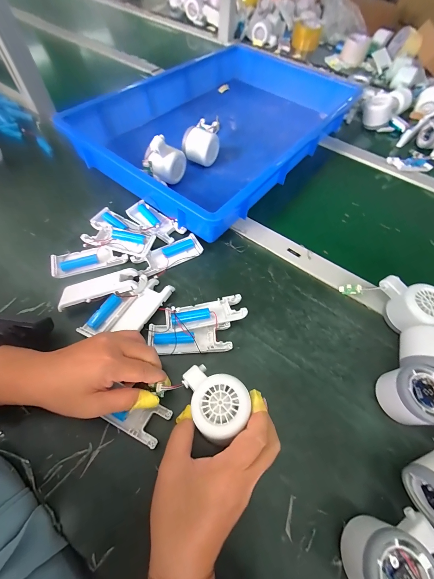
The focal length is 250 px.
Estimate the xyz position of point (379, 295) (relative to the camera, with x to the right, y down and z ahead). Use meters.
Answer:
(0.243, 0.009, 0.370)

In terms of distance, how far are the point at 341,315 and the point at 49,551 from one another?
0.40m

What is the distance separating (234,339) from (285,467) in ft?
0.49

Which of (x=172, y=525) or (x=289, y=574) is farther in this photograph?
(x=289, y=574)

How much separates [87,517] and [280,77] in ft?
2.89

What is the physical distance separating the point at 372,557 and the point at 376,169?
2.048ft

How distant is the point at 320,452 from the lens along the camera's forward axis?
10.76 inches

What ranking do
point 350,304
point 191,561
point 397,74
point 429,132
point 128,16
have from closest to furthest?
1. point 191,561
2. point 350,304
3. point 429,132
4. point 397,74
5. point 128,16

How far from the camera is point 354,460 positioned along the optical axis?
0.888ft

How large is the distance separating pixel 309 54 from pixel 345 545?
1.31m

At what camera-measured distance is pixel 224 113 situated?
23.81 inches

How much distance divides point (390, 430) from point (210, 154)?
19.89 inches

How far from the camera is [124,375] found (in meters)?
0.25

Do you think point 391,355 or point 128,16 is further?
point 128,16

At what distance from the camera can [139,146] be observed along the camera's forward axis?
0.57 metres

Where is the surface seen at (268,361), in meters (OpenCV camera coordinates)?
(0.067, 0.093, 0.322)

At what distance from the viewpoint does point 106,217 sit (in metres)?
0.41

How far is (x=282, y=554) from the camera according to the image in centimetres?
23.4

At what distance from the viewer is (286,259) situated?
0.40 meters

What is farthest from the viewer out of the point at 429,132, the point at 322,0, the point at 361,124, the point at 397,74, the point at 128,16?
the point at 128,16

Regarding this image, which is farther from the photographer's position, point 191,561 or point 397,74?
point 397,74

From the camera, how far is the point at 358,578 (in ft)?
0.72

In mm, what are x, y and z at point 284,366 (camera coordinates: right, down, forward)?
(87, 99, 319)
